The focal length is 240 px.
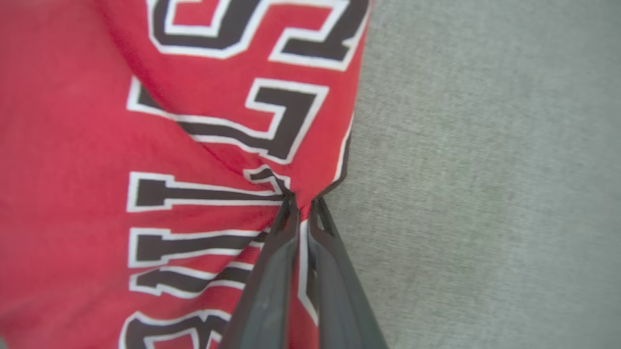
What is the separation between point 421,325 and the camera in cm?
11.1

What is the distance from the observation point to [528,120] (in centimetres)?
10.7

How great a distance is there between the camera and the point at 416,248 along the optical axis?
4.20 inches

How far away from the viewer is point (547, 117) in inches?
4.26

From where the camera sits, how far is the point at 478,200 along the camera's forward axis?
0.351ft

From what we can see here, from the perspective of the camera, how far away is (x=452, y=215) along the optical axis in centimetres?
10.7

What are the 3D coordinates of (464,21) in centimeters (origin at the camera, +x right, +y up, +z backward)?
(6.8, 7.6, -10.2)

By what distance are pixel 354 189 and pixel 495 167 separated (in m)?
0.066

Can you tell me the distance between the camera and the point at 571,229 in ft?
0.371

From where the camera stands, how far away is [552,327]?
0.118 meters

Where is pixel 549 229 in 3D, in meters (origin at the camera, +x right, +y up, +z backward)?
(0.117, -0.018, -0.112)

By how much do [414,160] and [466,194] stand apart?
29mm

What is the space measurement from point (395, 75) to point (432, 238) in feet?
0.240

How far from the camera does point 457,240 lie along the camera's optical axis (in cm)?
10.8

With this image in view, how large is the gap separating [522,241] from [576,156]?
0.050 metres

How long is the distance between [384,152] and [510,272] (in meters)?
0.086

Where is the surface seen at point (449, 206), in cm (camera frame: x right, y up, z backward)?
(6.2, -0.6, -10.6)

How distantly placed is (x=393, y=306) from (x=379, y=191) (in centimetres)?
5.4
